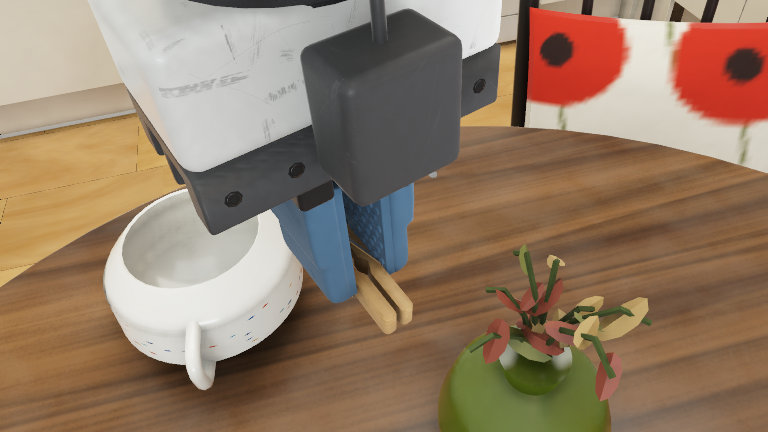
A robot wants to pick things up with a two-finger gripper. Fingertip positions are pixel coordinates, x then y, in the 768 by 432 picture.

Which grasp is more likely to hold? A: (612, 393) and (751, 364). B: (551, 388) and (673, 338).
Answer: B

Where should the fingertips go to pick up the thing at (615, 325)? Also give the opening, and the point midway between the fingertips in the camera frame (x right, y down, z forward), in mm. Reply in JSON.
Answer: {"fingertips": [[528, 388], [665, 307]], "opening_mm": 87, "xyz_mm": [105, 63, 293]}

